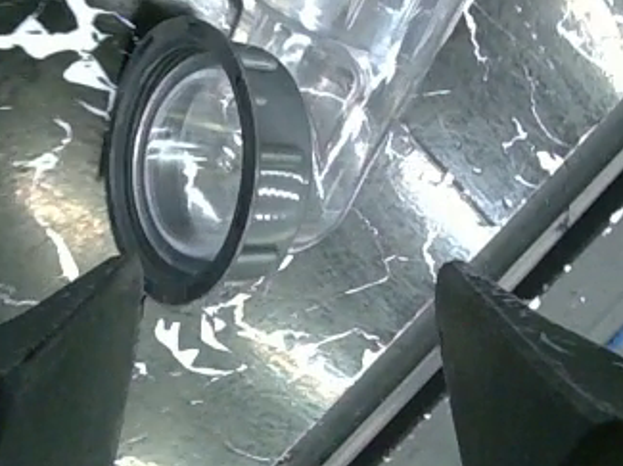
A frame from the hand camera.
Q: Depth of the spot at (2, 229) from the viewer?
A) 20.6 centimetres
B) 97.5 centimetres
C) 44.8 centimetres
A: A
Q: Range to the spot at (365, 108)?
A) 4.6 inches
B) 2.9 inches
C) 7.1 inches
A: C
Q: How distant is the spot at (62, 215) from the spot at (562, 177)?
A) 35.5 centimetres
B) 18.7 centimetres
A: B
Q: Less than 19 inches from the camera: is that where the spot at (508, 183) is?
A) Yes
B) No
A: A
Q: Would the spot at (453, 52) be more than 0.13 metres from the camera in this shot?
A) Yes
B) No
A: A
